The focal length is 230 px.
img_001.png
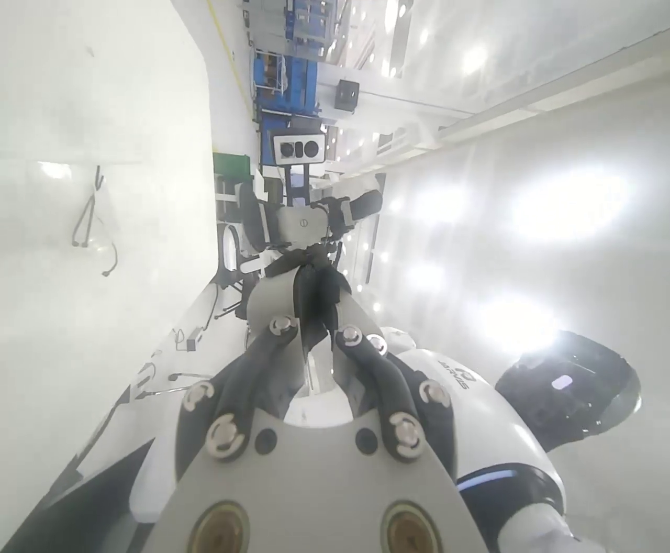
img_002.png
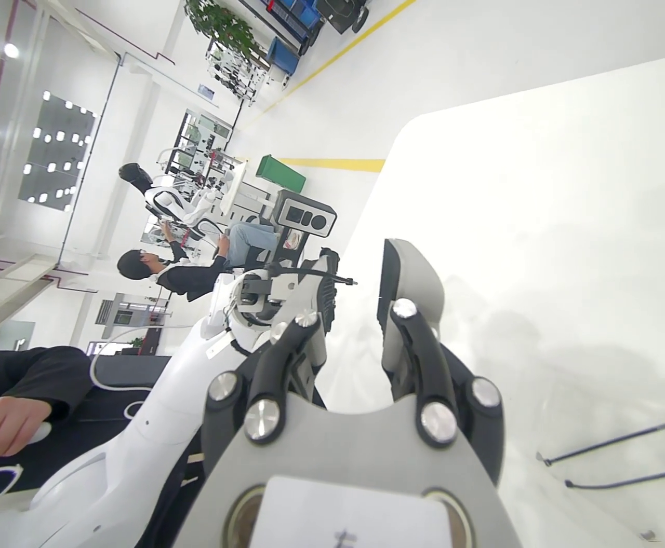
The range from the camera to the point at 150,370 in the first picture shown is 1.587 m.
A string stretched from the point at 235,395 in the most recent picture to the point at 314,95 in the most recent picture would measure 3.843 m.
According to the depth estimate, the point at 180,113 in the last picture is 5.316 m from the camera.
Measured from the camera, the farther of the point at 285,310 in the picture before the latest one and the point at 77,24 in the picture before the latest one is the point at 77,24 in the picture before the latest one.
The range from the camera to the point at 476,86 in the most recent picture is 1.225 m.
